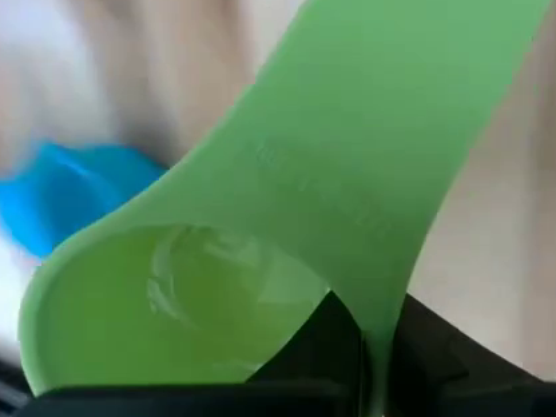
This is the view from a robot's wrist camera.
lens-to-spot at pixel column 460, row 234 distance (centimetres):
13.2
estimated depth of the spot at pixel column 380, row 330 (centimetres):
7.9
additional distance the spot at pixel column 19, row 392 beyond the spot at pixel column 226, row 277 (centimetres):
27.3
